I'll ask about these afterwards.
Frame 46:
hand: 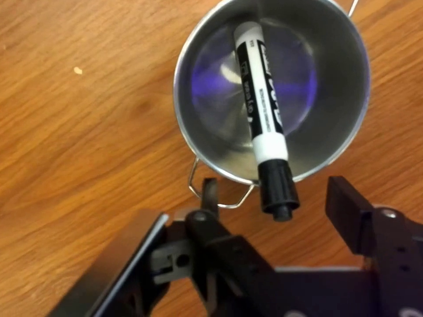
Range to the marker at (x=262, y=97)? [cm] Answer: It's about 16.7 centimeters away.
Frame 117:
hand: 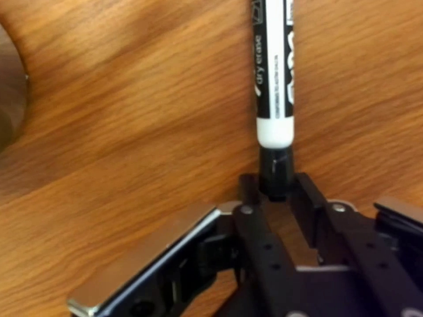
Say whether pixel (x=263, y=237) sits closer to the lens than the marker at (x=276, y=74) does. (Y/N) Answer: Y
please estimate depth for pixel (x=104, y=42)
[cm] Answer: The depth is 16.4 centimeters.
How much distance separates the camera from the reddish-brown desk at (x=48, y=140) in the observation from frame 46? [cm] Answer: The camera is 23.8 centimeters from the reddish-brown desk at (x=48, y=140) in the observation from frame 46.
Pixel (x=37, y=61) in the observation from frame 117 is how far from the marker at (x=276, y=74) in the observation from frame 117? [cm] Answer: Around 12.1 centimeters, point to point.
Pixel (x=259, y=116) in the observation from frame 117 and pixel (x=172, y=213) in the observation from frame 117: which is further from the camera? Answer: Pixel (x=172, y=213) in the observation from frame 117 sits farther back.
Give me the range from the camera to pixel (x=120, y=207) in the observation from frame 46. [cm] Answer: 25.2 centimeters.
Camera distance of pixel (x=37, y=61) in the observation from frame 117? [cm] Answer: Around 16.8 centimeters.
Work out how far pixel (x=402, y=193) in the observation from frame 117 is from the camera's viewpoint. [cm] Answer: The camera is 17.7 centimeters from pixel (x=402, y=193) in the observation from frame 117.
